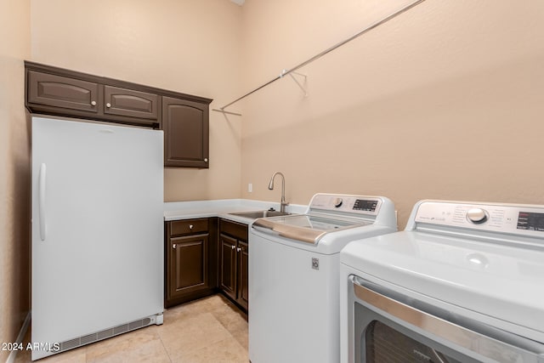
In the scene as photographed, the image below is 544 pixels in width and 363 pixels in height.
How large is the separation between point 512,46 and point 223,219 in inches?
91.4

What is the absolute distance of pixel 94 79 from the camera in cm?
218

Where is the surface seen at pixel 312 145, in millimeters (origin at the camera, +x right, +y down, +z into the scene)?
(373, -330, 2338)

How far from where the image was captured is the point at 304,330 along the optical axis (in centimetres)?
121

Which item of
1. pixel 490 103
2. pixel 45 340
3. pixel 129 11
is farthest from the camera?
pixel 129 11

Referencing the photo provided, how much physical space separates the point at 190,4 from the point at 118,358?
3638mm

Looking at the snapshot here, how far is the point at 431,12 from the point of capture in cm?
153

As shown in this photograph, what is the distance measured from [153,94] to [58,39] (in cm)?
95

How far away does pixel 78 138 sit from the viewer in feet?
5.97

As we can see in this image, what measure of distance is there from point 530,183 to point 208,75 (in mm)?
3196

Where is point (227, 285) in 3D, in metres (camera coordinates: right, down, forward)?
(-0.43, 1.00, 2.45)

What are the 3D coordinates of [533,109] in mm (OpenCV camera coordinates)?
(1226, -339, 1187)

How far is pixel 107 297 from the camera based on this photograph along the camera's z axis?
6.32ft

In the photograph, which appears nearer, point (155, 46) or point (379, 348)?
point (379, 348)

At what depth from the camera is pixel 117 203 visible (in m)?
1.97

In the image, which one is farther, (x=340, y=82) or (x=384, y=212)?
(x=340, y=82)

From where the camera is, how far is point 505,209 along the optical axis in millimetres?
1059

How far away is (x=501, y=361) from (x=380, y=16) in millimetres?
1999

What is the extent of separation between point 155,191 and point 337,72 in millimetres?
1822

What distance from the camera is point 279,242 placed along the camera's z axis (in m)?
1.38

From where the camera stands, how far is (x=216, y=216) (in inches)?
103

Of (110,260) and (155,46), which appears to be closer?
(110,260)

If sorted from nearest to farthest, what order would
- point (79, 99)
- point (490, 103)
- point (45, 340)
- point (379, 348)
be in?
point (379, 348) < point (490, 103) < point (45, 340) < point (79, 99)
